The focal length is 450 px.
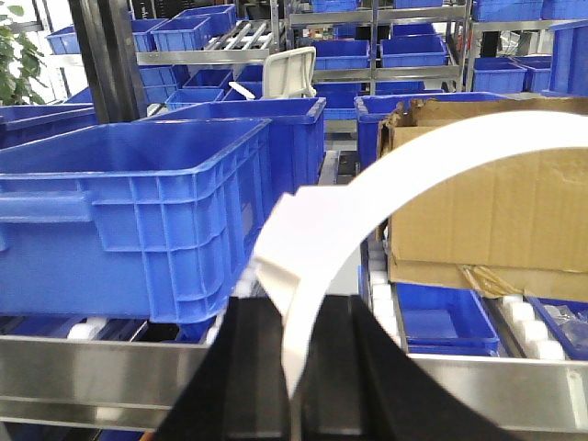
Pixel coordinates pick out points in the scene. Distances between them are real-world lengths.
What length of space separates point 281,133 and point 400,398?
0.79m

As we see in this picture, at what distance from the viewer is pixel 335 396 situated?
8.2cm

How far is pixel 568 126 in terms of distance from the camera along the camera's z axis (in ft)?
0.44

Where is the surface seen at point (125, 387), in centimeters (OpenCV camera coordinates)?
(-15.2, 16.4, 41.6)

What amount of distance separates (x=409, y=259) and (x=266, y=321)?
466 mm

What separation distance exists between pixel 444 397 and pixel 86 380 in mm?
426

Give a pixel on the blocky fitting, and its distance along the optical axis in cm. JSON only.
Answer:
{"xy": [280, 235], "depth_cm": 10.5}

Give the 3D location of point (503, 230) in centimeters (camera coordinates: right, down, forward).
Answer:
(23.3, 2.6, 50.5)

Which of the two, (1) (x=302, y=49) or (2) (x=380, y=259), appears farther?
(1) (x=302, y=49)

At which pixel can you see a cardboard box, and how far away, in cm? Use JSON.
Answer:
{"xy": [496, 210], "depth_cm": 50.2}

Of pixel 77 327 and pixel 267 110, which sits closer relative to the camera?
pixel 77 327

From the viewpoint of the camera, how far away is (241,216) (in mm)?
559

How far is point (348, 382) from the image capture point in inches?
3.36

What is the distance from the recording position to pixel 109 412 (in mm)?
424

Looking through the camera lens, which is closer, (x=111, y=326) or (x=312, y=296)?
(x=312, y=296)

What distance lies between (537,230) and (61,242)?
0.50m

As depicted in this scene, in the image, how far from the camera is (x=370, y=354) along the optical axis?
87 millimetres

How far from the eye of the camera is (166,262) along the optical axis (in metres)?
0.46

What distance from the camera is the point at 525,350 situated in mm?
455
